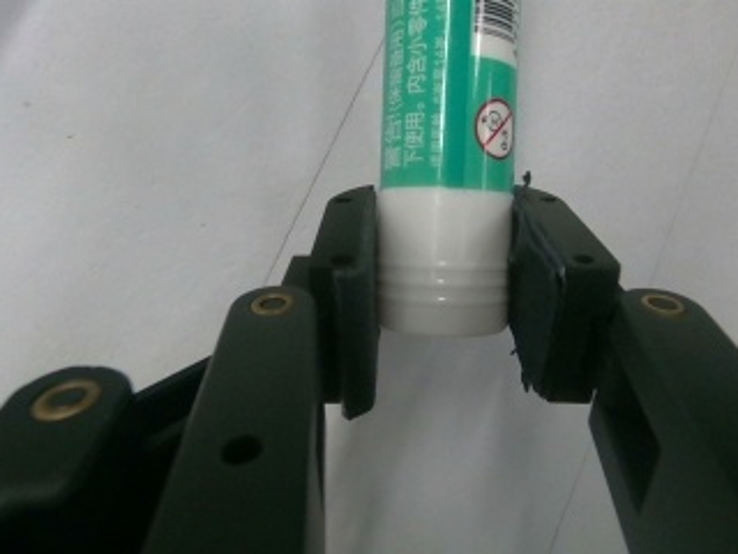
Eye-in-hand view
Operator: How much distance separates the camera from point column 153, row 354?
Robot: 0.131 m
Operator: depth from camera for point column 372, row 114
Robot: 0.135 m
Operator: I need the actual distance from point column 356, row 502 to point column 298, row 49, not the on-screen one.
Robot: 0.120 m
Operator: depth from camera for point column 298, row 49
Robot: 0.138 m
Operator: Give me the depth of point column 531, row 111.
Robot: 0.133 m
